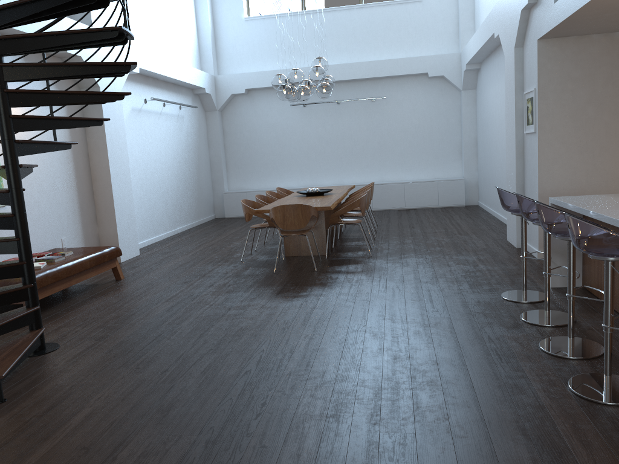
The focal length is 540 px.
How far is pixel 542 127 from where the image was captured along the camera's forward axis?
614cm

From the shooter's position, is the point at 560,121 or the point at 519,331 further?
the point at 560,121

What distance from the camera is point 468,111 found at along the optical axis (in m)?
11.8

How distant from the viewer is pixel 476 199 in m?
12.1

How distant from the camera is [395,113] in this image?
12.3 metres

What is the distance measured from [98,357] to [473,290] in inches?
134

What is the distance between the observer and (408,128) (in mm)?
12348

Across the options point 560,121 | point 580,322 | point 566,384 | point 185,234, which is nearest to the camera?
point 566,384

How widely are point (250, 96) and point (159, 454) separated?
11.0 m

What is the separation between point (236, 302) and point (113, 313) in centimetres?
119

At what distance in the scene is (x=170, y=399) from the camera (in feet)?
10.7

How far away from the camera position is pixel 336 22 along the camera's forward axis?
40.1 ft

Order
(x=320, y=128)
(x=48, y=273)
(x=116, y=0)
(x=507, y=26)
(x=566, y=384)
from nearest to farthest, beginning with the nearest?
(x=566, y=384) → (x=116, y=0) → (x=48, y=273) → (x=507, y=26) → (x=320, y=128)

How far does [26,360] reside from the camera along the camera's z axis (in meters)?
4.09

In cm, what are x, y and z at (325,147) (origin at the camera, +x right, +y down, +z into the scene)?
(38, -201, 1270)

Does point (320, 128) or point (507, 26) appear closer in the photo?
point (507, 26)

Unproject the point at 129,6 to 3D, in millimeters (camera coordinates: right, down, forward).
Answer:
(-3090, -3867, 9181)

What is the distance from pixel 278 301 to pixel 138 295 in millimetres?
1703

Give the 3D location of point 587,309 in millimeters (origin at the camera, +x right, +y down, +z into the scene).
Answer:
(2278, 637, 4396)

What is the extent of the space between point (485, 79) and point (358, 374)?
341 inches

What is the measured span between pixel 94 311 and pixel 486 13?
343 inches

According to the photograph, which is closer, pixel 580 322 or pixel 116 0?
pixel 116 0

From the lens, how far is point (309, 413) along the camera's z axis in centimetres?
297
